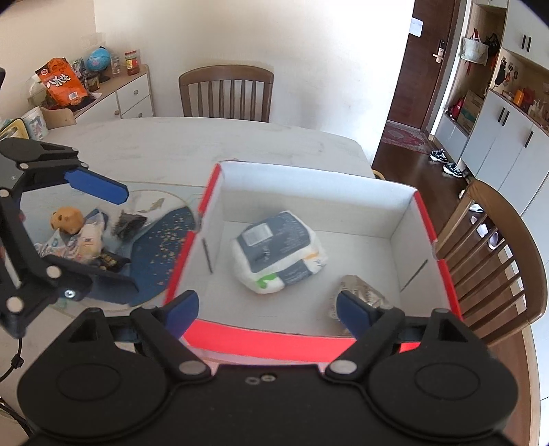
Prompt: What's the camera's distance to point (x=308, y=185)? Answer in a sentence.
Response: Along the camera's viewing axis, point (x=308, y=185) is 33.7cm out.

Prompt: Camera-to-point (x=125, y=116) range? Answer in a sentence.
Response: The camera sees point (x=125, y=116) at a depth of 100.5cm.

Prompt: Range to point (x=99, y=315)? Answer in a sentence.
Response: From the viewpoint of this photo, point (x=99, y=315) is 7.6cm away.

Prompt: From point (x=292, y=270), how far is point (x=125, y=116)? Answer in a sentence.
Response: The 3D distance between point (x=292, y=270) and point (x=125, y=116) comes to 118.1cm.

